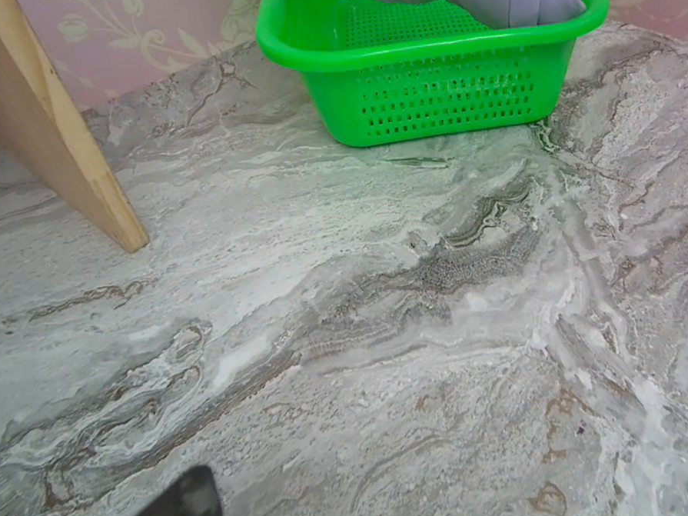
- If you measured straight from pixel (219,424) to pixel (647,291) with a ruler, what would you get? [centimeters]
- Approximately 24.5 centimeters.
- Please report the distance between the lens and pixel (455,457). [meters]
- Approximately 0.252 meters.
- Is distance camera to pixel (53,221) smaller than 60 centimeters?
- Yep.
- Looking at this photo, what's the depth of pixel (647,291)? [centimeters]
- Approximately 28.2 centimeters.
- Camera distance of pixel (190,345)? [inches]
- Approximately 13.2 inches.
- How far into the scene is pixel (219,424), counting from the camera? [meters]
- Approximately 0.296 meters.
